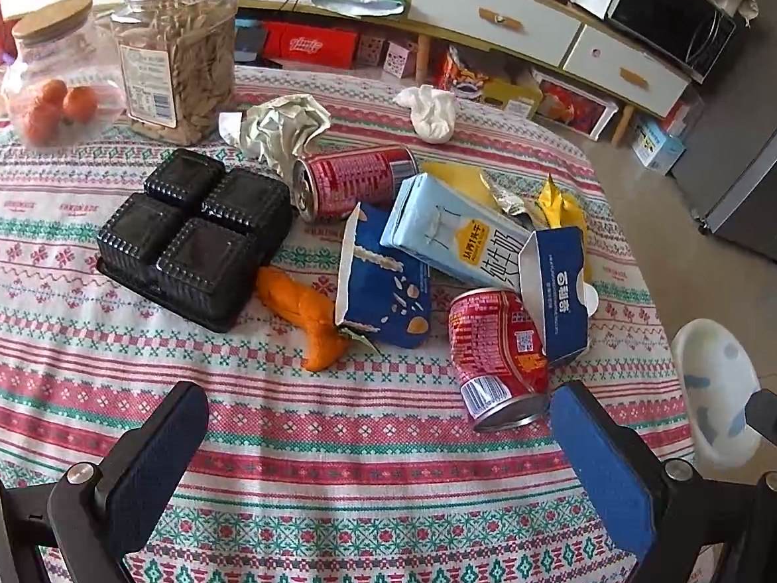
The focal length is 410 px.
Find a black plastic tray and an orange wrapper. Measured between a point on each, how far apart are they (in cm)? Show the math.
Black plastic tray: at (197, 238), depth ≈ 23.2 cm
Orange wrapper: at (307, 311), depth ≈ 23.8 cm
Gap across the image ≈ 8.1 cm
Depth gap = 23.8 - 23.2 = 0.6 cm
Total distance = √(gap across the image² + depth gap²) = √(8.1² + 0.6²) = 8.1 cm
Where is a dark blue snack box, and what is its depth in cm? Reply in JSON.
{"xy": [380, 284], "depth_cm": 25.2}
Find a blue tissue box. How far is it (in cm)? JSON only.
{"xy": [559, 298], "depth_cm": 25.8}
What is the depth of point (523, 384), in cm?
22.3
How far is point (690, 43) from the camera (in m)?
0.854
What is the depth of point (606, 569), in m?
0.189
